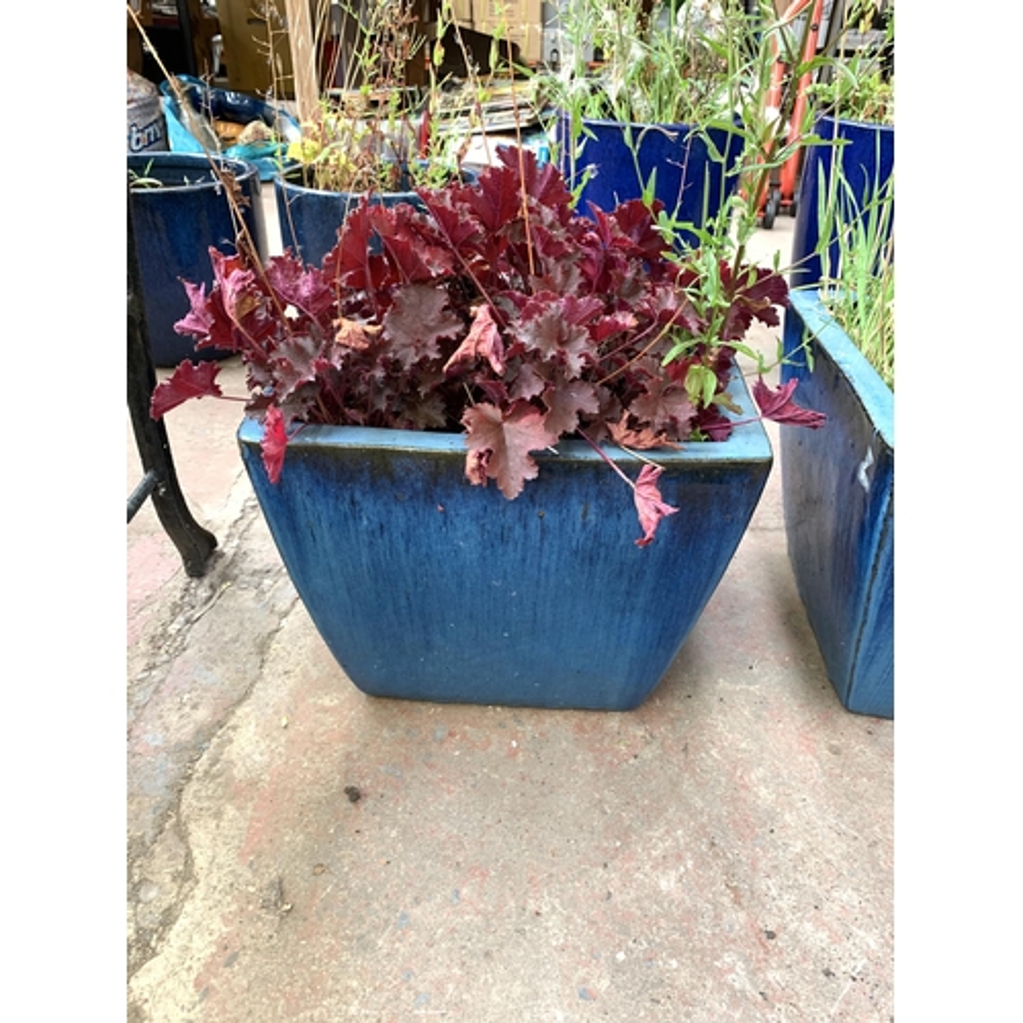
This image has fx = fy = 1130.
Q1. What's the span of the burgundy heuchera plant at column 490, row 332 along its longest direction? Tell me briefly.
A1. 17.0 inches.

